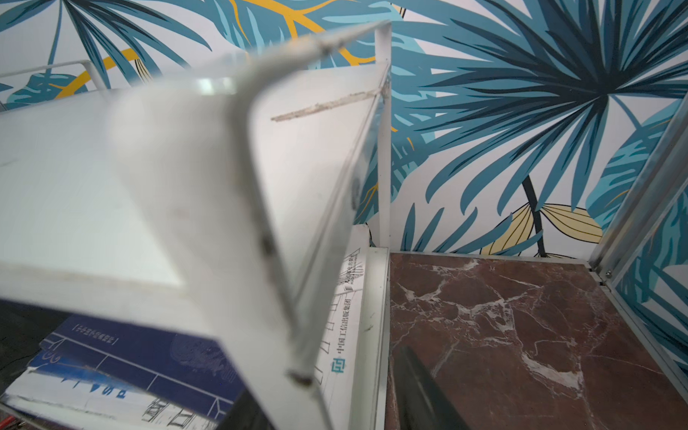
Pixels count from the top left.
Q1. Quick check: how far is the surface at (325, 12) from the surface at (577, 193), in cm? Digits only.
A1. 48.9

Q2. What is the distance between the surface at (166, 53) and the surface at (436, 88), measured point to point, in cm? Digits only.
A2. 44.4

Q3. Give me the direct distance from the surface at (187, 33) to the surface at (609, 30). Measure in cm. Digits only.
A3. 58.9

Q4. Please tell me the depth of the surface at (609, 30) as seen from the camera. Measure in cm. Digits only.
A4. 32.1

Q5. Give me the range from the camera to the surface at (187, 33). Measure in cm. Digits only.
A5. 39.6

